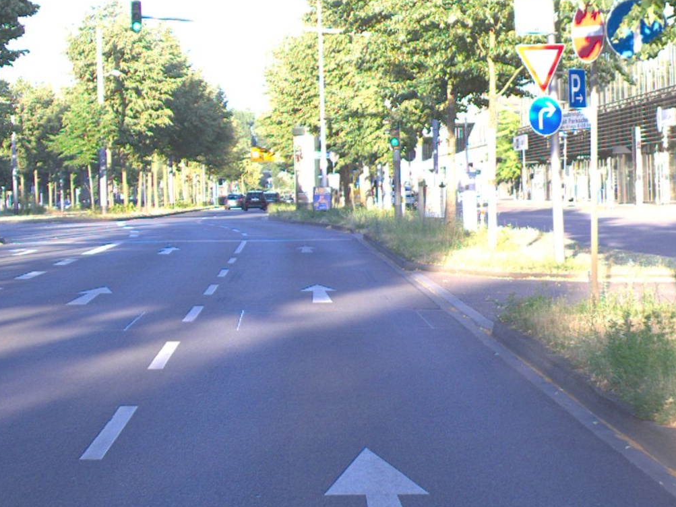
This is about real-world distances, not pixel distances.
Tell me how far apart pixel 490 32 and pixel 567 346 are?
65.9 ft

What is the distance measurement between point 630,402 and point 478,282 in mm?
17756

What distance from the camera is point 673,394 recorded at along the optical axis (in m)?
13.3

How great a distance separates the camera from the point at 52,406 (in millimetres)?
15746

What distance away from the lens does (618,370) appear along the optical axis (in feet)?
50.2

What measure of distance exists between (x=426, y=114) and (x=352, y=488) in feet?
149

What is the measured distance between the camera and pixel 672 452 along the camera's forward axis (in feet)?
40.8

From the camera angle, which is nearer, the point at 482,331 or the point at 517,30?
the point at 482,331

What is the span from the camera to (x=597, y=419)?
1473cm

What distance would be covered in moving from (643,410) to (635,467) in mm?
1146

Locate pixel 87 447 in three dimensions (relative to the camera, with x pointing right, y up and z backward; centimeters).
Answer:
(-143, -110, -1327)

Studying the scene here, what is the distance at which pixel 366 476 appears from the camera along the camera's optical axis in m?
11.9

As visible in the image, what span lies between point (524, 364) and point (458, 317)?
645cm

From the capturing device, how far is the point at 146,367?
61.7 ft

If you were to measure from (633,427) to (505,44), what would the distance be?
83.7 feet

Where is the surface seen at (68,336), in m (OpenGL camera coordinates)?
(-2.60, -0.80, -22.39)

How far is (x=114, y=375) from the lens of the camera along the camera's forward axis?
59.9 feet

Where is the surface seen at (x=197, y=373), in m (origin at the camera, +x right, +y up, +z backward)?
(-1.09, -0.93, -18.13)

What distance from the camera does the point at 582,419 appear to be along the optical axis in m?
14.6
